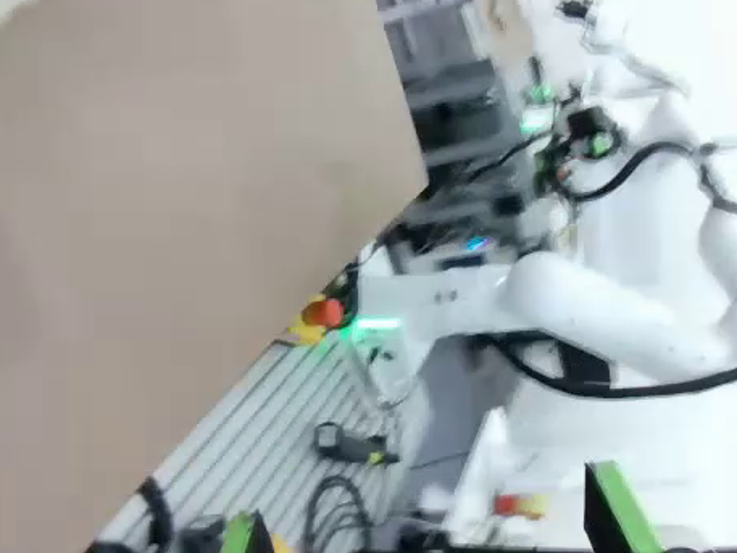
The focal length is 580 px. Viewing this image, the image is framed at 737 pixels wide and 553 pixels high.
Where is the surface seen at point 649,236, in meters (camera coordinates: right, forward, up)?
(1.279, 2.461, 0.210)

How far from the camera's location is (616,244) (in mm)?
2534

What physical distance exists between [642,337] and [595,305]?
0.275ft

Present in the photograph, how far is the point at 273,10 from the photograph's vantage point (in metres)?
0.68

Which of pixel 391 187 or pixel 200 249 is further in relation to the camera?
pixel 391 187

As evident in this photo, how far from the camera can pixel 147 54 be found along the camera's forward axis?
0.50 m

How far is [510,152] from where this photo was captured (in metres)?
2.47

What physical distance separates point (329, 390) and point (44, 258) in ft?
1.90

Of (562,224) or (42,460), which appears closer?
(42,460)

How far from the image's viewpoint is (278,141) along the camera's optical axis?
26.28 inches

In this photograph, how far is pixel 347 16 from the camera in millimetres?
848

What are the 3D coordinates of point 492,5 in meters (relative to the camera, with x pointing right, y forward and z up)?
(0.512, 2.316, 1.189)

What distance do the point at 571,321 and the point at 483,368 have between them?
295.1cm

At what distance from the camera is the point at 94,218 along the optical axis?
435mm

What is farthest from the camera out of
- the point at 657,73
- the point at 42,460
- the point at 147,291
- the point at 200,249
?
the point at 657,73

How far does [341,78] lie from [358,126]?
7.7 centimetres

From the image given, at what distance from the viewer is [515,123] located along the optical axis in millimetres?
2340

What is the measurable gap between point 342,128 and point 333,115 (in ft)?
0.09

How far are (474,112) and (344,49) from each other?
220.0 cm

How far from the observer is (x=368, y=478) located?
0.97 m

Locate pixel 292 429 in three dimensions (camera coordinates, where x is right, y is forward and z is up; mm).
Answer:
(-111, 811, -218)

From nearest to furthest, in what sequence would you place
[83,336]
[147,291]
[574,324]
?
[83,336]
[147,291]
[574,324]

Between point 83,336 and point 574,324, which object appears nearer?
point 83,336
